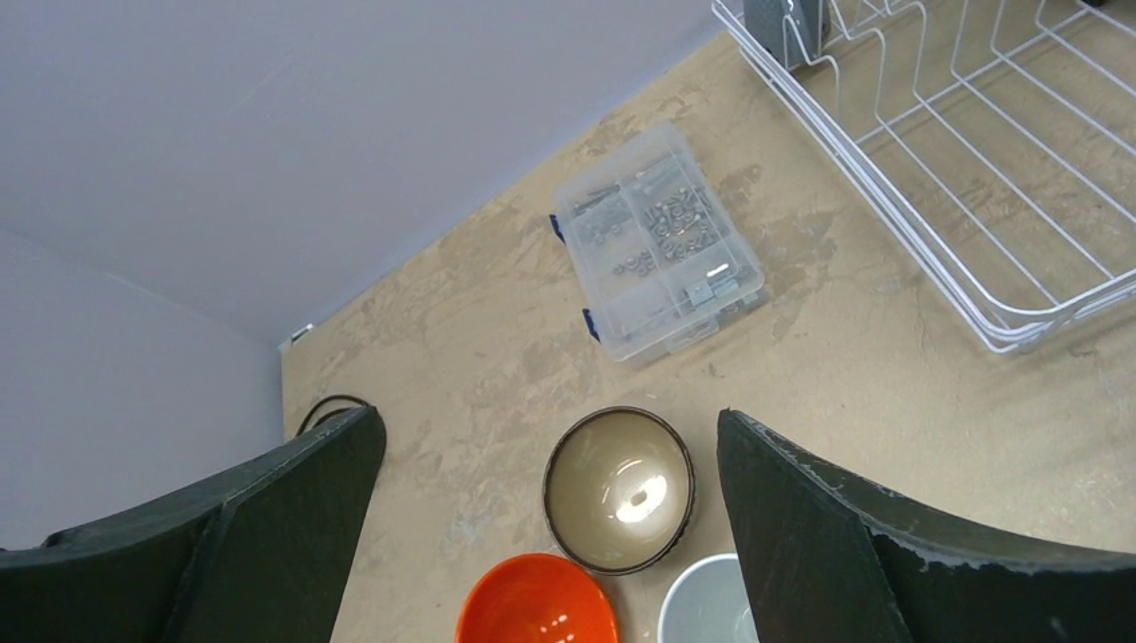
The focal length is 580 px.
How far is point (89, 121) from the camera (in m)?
0.505
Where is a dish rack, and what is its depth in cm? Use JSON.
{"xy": [959, 99], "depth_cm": 44.8}
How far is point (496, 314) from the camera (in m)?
0.598
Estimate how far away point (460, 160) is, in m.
0.647
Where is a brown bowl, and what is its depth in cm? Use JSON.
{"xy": [620, 472], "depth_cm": 44.5}
